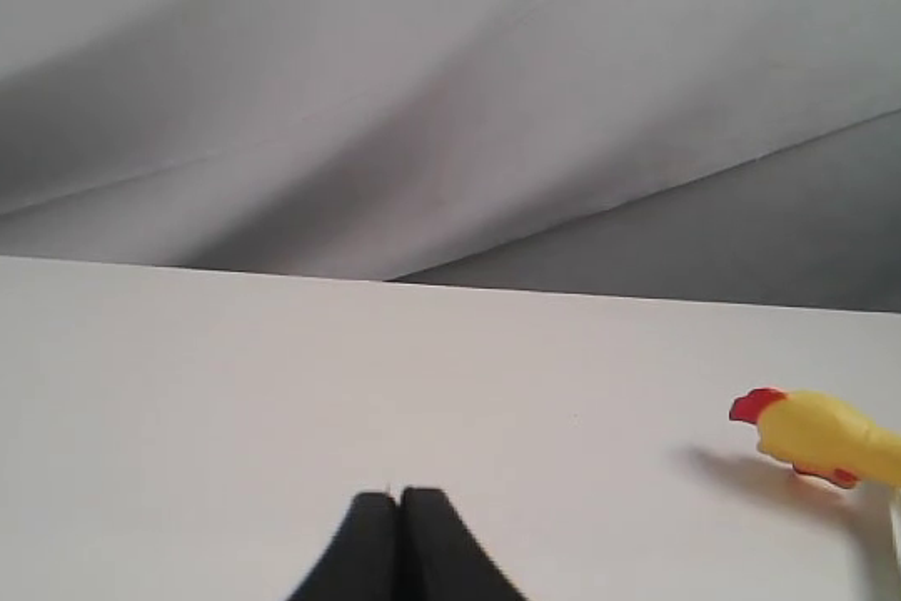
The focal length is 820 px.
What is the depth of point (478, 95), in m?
0.747
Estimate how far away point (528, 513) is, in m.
0.408
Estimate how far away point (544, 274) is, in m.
0.864
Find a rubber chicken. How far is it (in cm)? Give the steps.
Location: (813, 433)
Endpoints: (821, 476), (845, 402)
Apparent size = sqrt((845 - 821)^2 + (476 - 402)^2) = 78 px
Real size ≈ 4.0 cm
Distance = focal length * real size / apparent size = 820 * 4.0 / 78 = 42.1 cm
